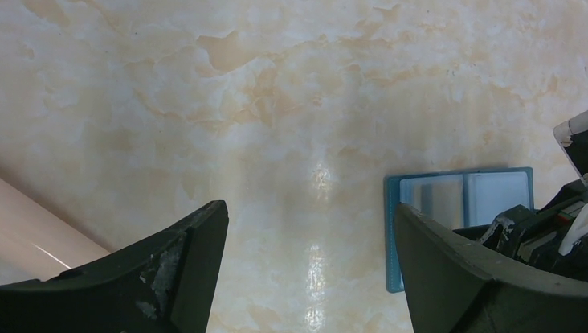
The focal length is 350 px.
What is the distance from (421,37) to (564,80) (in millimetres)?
195

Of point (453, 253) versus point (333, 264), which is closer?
point (453, 253)

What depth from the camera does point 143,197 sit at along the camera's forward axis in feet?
0.793

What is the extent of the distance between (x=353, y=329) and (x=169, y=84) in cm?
24.5

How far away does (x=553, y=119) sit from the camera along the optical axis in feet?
1.200

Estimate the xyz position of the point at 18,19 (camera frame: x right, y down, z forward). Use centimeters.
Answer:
(-17.0, -9.1, 21.9)

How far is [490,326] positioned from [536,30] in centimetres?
40.4

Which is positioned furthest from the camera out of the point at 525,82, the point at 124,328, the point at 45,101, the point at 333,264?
the point at 525,82

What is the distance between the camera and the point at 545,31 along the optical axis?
360 millimetres

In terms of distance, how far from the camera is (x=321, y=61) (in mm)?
281

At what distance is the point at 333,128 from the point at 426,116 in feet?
0.308

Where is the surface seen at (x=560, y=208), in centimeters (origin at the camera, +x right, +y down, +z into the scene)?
(15.5, 2.5, 19.4)

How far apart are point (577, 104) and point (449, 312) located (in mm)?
419

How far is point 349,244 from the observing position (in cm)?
29.1

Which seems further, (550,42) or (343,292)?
(550,42)

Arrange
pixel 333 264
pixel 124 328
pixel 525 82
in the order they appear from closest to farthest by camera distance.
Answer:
1. pixel 124 328
2. pixel 333 264
3. pixel 525 82

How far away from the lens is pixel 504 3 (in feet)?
1.120

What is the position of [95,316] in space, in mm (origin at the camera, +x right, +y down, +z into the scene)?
(-35, 26, 61)

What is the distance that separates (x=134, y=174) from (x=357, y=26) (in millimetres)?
210

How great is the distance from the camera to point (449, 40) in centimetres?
32.1

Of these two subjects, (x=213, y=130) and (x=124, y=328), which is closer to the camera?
(x=124, y=328)

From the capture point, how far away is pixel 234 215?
0.857ft

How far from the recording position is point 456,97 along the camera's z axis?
324 mm
